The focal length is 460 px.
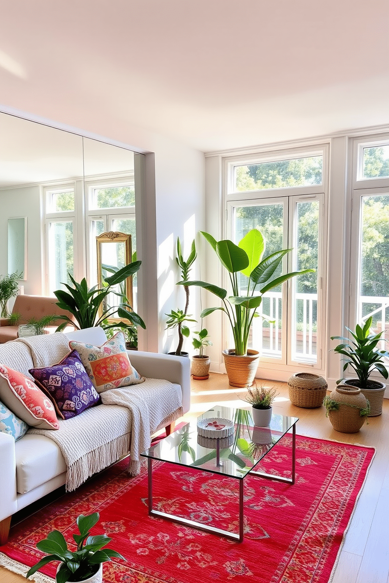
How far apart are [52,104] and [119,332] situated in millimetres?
1778

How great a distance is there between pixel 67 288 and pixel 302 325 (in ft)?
8.38

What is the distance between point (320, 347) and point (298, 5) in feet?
11.0

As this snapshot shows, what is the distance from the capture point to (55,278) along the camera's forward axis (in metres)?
3.69

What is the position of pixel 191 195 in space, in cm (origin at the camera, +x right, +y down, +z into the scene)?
(-4, -107, 511)

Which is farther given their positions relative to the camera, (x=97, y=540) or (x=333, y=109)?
(x=333, y=109)

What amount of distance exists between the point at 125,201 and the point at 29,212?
3.38ft

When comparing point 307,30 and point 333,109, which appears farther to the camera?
point 333,109

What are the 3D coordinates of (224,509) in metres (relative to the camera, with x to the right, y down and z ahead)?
(0.17, 1.20, 2.52)

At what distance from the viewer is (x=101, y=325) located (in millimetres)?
4078

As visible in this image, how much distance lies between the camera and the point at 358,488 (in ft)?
9.03

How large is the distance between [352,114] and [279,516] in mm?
3260

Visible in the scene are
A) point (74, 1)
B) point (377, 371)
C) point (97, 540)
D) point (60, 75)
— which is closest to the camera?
point (97, 540)

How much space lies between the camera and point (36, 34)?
2.50 metres

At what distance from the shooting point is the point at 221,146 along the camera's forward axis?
5.04m

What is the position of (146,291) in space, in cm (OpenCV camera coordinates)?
(-48, 0, 461)

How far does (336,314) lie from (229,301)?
1.11m

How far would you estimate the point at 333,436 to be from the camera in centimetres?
357

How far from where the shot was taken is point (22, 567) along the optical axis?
2.05 m

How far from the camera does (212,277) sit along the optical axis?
5457 millimetres

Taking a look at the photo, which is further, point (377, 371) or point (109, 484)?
point (377, 371)

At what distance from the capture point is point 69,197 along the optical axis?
3727 millimetres

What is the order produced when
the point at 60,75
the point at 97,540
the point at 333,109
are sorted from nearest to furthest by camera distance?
the point at 97,540 < the point at 60,75 < the point at 333,109
